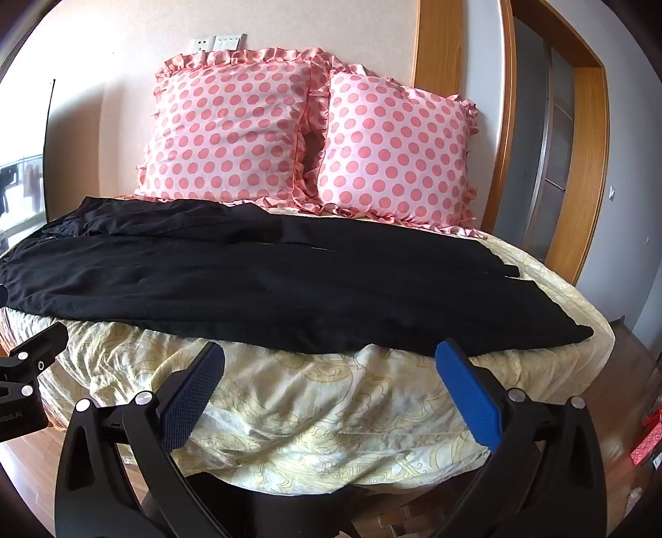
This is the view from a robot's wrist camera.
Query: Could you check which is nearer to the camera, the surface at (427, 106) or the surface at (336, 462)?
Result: the surface at (336, 462)
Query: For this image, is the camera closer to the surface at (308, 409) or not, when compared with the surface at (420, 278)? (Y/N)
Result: Y
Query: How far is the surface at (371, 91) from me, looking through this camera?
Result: 501 mm
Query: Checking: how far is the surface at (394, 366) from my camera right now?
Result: 171 mm
